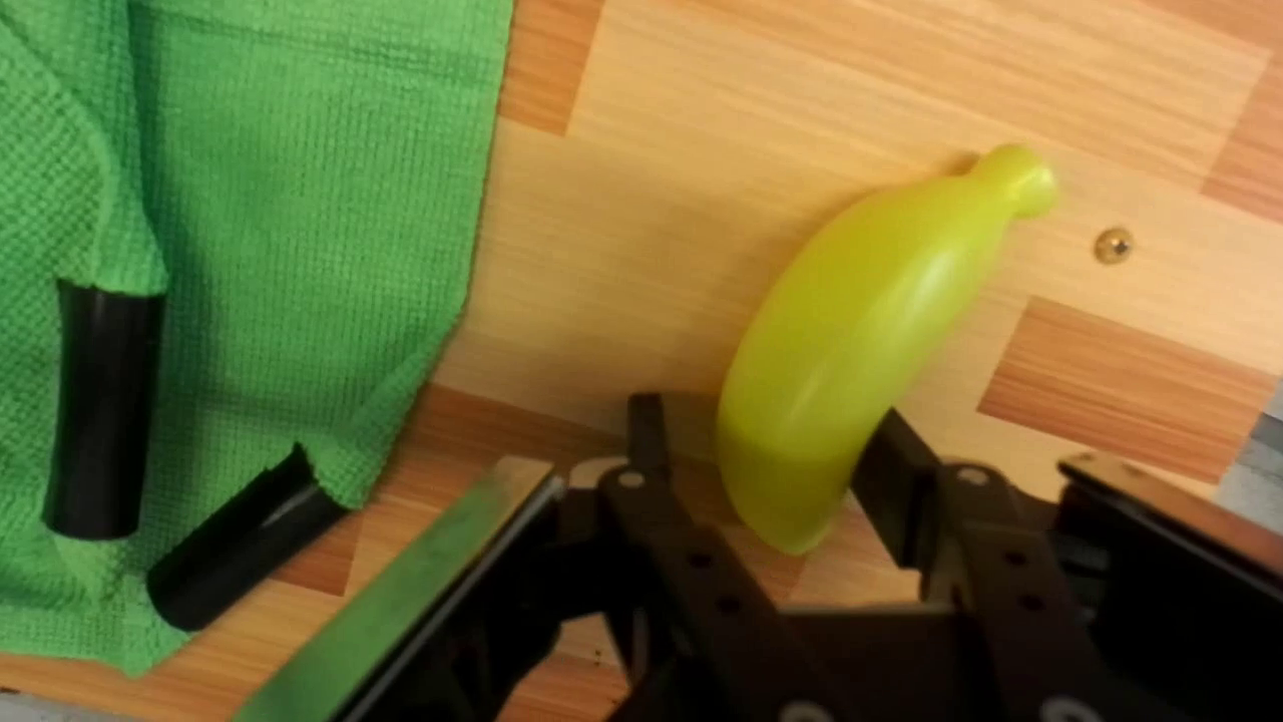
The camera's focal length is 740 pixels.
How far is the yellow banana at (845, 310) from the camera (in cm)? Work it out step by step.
Actual span ≈ 3.2 cm
Opposite edges: (785, 269), (924, 364)
Span in pixels = √((924 − 785)² + (364 − 269)²) = 168 px
Distance from the camera = focal length × actual span ÷ span in pixels = 740 × 3.2 ÷ 168 = 14.1 cm
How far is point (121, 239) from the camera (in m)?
0.133
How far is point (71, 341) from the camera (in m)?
0.139
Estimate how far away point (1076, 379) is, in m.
0.171
